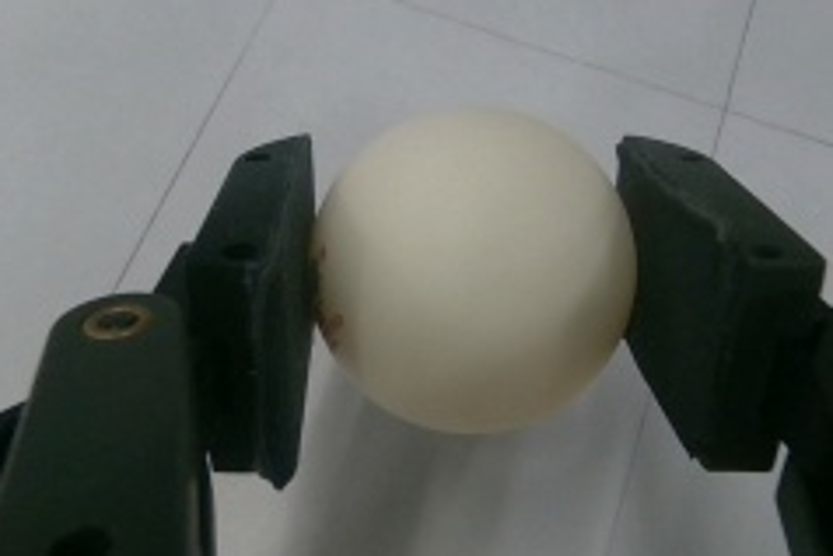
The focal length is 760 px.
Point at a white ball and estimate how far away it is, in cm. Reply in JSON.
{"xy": [474, 267], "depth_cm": 7.3}
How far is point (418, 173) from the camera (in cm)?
7.7
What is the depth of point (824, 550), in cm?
5.9
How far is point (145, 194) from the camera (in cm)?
13.7
